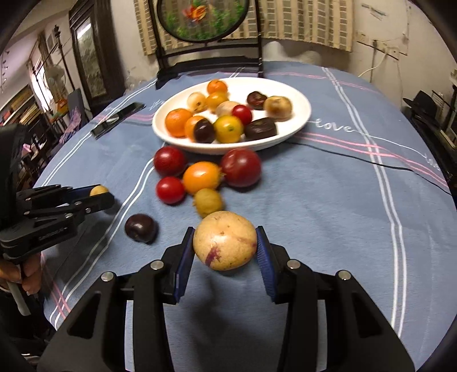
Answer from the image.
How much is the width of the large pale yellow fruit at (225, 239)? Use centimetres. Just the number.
3.8
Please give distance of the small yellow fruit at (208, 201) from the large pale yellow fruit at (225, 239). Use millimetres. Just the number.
59
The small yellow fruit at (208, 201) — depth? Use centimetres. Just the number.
14.8
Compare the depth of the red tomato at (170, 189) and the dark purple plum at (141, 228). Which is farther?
red tomato
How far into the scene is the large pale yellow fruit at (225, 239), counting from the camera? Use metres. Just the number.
0.094
